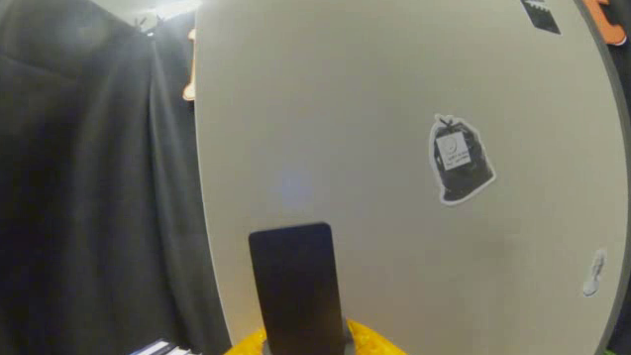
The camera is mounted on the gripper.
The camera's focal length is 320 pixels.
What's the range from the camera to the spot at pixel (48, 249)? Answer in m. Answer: 0.462 m
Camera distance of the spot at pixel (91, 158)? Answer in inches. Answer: 22.6 in
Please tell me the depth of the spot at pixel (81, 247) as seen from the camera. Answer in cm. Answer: 52.7 cm
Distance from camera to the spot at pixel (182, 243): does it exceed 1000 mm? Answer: no
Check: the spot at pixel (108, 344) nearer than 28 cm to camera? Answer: no
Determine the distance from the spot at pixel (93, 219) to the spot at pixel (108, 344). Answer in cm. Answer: 31.4 cm
